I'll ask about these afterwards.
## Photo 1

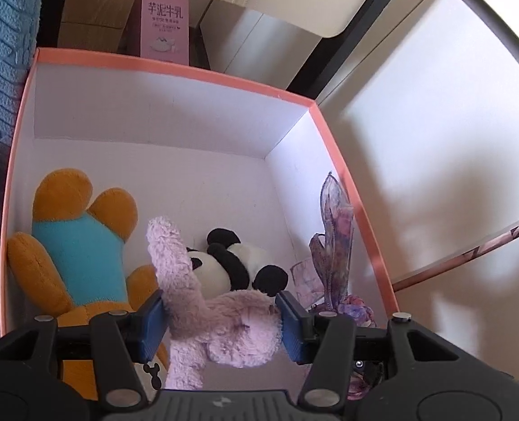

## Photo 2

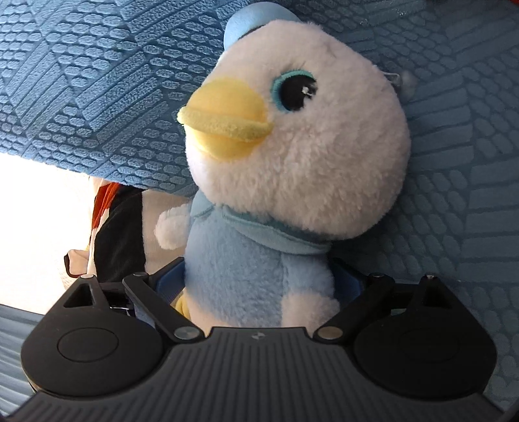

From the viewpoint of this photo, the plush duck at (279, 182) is 91 millimeters away.
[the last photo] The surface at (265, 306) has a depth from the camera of 98 millimeters.
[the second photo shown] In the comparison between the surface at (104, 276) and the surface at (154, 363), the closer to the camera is the surface at (154, 363).
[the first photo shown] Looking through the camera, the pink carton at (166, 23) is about 850 millimeters away.
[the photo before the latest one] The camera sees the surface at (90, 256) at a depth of 212 millimeters.
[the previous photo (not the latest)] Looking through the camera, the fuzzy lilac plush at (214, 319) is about 135 millimeters away.
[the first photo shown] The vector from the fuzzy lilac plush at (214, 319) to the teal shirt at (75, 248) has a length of 131 millimeters.
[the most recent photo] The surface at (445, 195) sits 103 millimeters from the camera.
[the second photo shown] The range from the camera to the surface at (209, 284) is 108 millimeters.
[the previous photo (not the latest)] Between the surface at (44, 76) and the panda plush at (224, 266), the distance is 224 millimeters.
